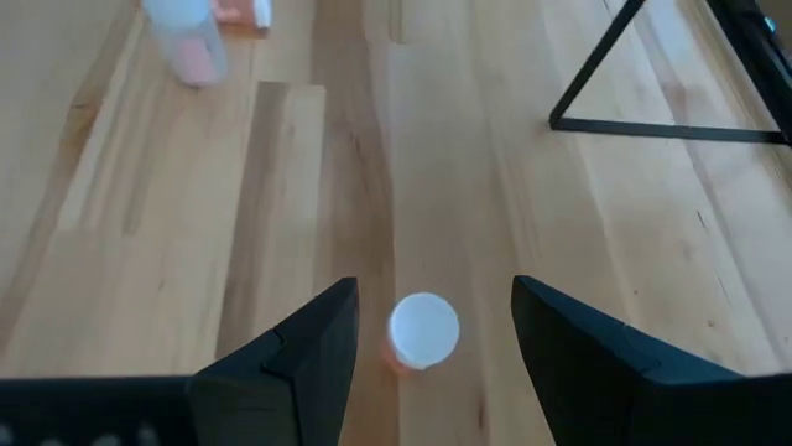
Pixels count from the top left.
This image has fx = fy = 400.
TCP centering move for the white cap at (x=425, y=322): left: 0 cm, down: 3 cm
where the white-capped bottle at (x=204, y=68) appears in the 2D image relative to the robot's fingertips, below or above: above
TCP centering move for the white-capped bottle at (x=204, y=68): left: 13 cm, up: 6 cm
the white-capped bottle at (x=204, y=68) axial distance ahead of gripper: 17 cm
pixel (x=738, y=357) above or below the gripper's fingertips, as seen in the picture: below
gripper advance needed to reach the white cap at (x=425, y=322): 3 cm
